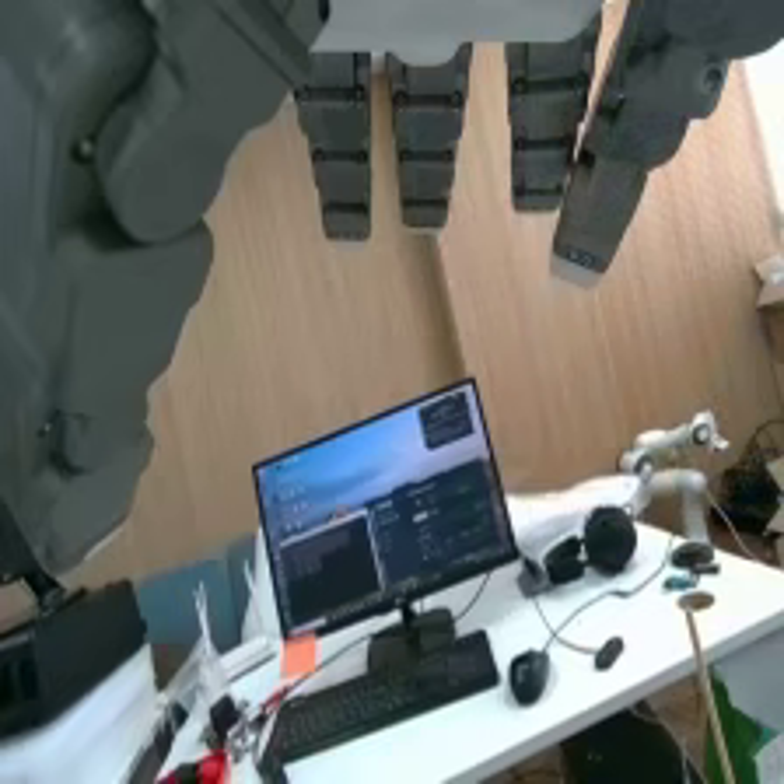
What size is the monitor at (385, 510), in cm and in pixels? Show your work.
Physical size ≈ 52.7 cm
Edge pixels: (269, 557), (493, 468)
Size in the image = √((493 - 269)² + (557 - 468)²) = 241 px
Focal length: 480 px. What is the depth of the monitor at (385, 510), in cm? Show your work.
Distance from the camera = focal length · physical size / size in the image = 480 · 52.7 / 241 = 105.0 cm
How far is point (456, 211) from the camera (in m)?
2.701
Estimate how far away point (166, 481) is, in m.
2.689
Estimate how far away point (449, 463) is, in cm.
108.3
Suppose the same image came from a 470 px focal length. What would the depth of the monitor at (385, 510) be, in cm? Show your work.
Distance from the camera = focal length · physical size / size in the image = 470 · 52.7 / 241 = 102.8 cm
